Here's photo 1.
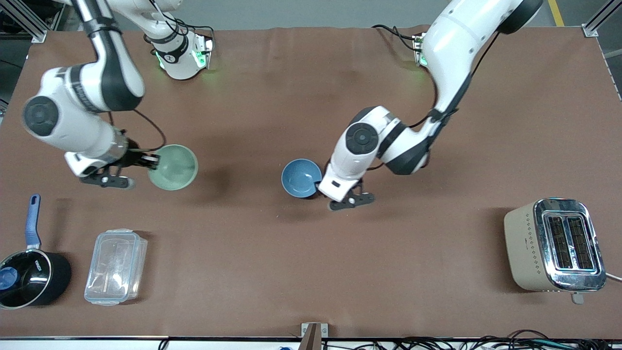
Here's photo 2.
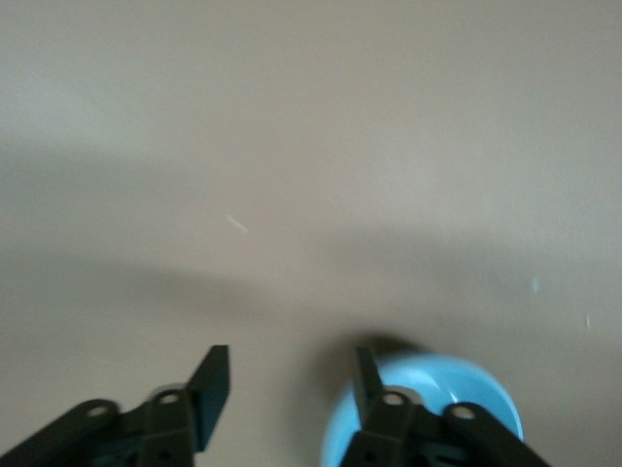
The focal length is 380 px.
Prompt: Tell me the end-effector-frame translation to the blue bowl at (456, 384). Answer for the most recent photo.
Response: 109 mm to the right, 49 mm down, 93 mm forward

